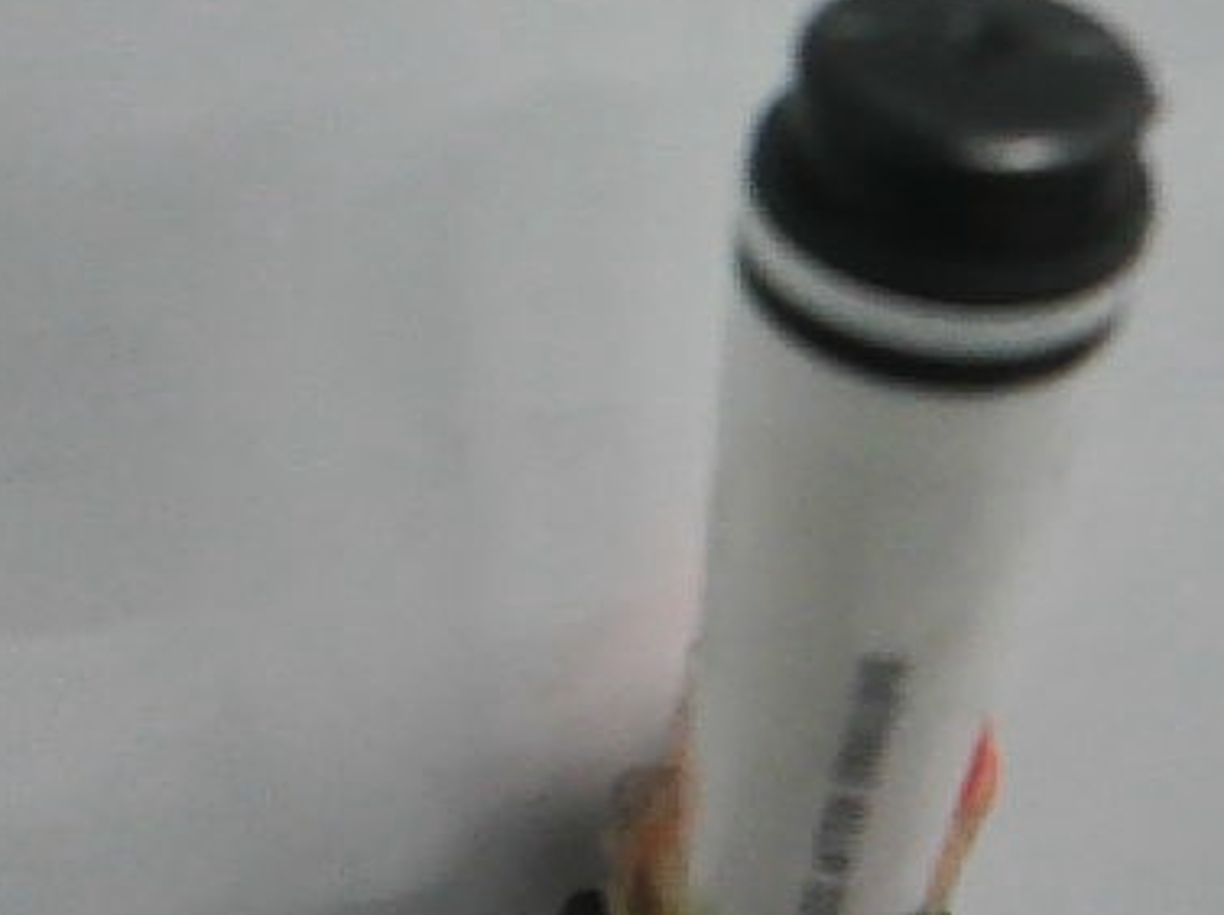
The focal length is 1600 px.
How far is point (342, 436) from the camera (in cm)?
9.1
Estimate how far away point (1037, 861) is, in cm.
15.7
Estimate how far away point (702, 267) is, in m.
0.092
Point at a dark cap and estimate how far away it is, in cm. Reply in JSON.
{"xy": [949, 141], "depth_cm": 5.2}
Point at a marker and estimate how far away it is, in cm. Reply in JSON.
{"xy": [943, 222], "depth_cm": 5.2}
